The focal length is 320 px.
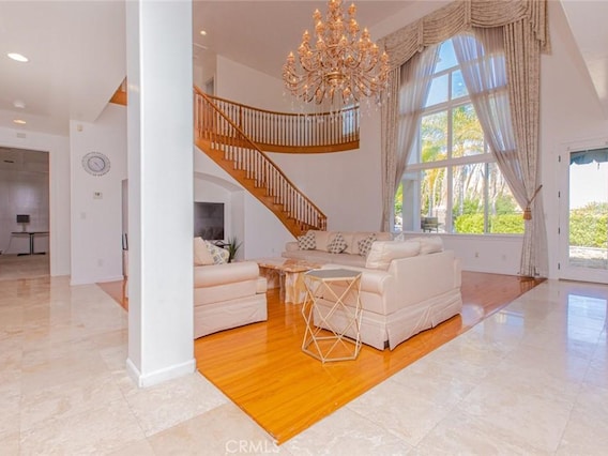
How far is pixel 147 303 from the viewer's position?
208cm

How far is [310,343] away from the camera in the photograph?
9.54 feet

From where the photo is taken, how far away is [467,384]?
2.11 m

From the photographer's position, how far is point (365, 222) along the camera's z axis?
27.8ft

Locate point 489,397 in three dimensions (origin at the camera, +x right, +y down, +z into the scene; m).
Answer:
(1.16, 1.06, 1.96)

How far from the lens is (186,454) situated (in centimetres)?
149

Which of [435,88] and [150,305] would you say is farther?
[435,88]

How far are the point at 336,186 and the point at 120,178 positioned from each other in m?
5.39

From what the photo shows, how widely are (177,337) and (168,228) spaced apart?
77cm

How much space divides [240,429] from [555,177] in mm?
6657

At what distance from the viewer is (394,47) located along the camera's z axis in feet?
24.8

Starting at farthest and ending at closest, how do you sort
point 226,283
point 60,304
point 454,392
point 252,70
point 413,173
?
1. point 252,70
2. point 413,173
3. point 60,304
4. point 226,283
5. point 454,392

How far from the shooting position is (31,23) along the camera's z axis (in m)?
2.81

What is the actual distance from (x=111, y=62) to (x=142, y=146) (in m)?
2.24

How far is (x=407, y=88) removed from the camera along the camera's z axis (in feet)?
24.6

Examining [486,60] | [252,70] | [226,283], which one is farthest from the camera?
[252,70]

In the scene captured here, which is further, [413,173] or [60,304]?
[413,173]

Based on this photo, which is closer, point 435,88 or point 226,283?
point 226,283

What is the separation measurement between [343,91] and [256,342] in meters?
3.77

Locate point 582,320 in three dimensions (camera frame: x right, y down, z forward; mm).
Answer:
(3056, 1015, 3416)

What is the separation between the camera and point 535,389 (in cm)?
205

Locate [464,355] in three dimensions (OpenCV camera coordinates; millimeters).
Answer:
(1314, 1049, 2572)

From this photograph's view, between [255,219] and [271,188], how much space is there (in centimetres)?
86
